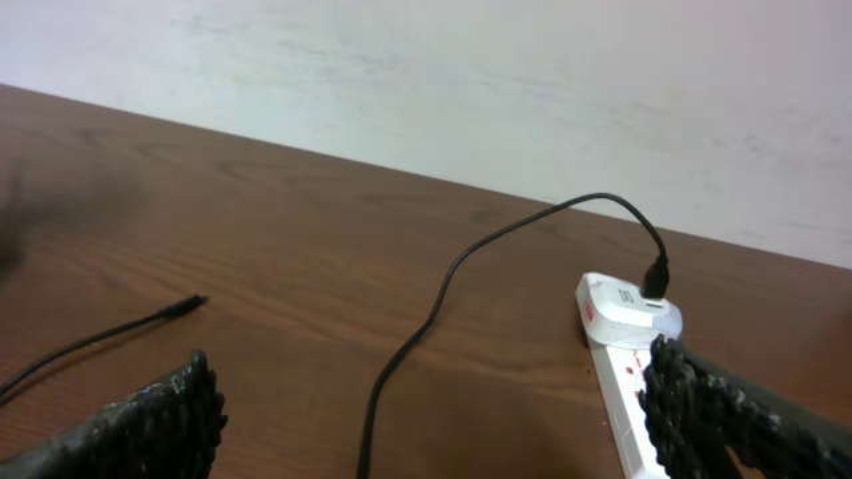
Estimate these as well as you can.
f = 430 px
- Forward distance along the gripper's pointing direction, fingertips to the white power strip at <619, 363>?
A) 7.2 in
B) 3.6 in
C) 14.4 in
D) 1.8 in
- A)
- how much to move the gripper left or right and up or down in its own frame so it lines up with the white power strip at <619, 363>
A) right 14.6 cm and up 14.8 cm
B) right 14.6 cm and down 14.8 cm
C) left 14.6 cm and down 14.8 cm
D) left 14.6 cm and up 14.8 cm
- B)
